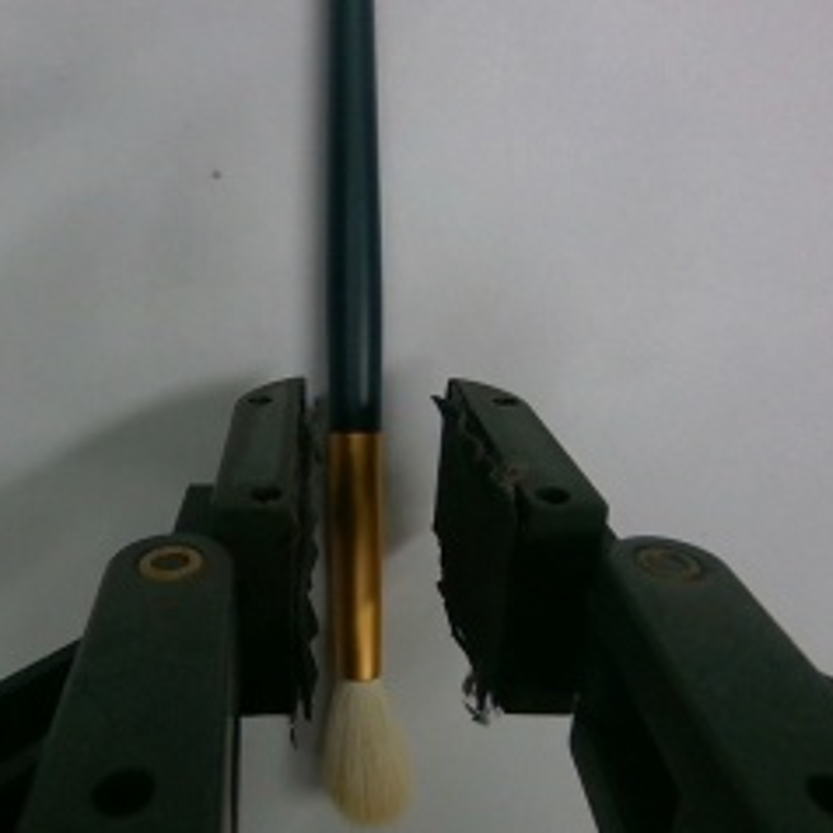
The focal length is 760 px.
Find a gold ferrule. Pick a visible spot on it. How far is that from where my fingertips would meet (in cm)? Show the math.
Where the fingertips would meet: at (369, 471), depth ≈ 11.4 cm
Gold ferrule: at (351, 449), depth ≈ 10.5 cm
Ahead = object depth - fingertip depth = 10.5 - 11.4 = -0.9 cm
Right of the fingertips ≈ -0.3 cm
Down from the fingertips ≈ -0.3 cm
Total distance = √(ahead² + right² + down²) = √((-0.9)² + (-0.3)² + (-0.3)²) = 1.0 cm
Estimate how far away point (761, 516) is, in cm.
12.4
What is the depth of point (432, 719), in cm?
11.8
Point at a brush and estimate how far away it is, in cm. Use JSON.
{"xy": [369, 771], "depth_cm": 11.3}
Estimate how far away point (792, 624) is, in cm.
12.5
